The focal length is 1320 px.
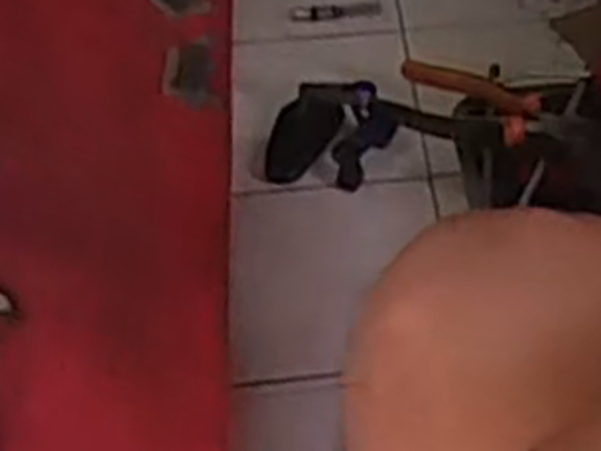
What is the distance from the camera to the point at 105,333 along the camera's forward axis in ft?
2.567

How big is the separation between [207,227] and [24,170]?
0.429ft

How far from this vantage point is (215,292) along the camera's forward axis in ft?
2.688

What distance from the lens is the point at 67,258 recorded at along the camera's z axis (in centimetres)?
83.4

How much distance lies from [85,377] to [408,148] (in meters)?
0.458

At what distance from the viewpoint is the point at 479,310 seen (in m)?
0.354

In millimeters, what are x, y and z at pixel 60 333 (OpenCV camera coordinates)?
(-138, 63, 788)

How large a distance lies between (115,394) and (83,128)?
9.12 inches

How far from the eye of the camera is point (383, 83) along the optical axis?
1146mm

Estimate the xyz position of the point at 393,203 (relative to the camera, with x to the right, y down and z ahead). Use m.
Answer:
(0.078, -0.018, 1.107)

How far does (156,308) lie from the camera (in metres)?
0.801

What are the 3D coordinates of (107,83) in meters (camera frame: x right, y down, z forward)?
(-0.136, -0.101, 0.956)

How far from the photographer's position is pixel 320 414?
0.943 m

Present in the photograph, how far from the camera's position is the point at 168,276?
0.822m

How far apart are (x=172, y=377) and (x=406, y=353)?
430 mm

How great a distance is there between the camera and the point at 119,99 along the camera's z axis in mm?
945
